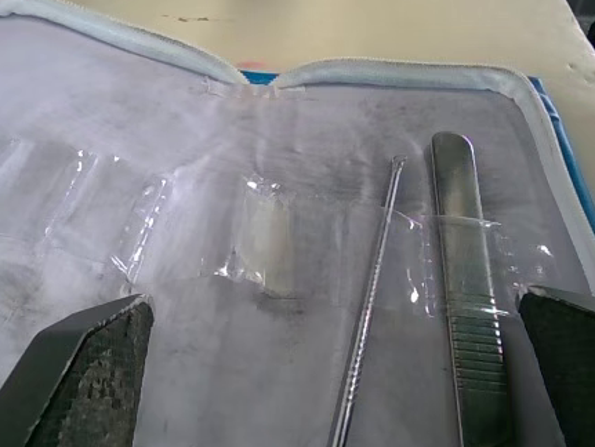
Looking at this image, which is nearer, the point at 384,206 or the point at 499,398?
the point at 499,398

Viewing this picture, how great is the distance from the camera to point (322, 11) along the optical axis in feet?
0.715

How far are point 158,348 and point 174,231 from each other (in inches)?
1.10

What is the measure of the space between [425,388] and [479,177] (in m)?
0.059

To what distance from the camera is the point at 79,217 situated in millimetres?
112

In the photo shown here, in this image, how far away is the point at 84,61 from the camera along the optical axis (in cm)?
15.6

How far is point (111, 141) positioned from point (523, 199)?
97 mm

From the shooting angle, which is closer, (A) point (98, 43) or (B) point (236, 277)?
(B) point (236, 277)

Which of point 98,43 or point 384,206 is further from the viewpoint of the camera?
point 98,43

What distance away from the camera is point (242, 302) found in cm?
10.0

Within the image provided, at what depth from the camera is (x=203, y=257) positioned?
10.8cm

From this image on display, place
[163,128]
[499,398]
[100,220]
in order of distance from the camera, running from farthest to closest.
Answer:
1. [163,128]
2. [100,220]
3. [499,398]

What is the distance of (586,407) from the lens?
7.7 cm

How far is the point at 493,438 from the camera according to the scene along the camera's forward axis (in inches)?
3.24

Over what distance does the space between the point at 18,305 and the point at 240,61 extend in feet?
0.374

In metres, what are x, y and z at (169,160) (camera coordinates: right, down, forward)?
(-0.030, -0.015, 0.129)

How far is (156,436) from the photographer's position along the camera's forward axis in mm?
82

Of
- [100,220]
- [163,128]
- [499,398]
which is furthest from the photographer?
[163,128]

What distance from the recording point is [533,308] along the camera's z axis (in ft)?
0.307

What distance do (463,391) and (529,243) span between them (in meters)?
0.039

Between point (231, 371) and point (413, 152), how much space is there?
7.3 cm

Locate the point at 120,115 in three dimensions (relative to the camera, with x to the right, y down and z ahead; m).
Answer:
(-0.045, -0.028, 0.140)

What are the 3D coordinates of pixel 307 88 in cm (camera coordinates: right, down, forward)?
(0.3, -3.8, 15.7)
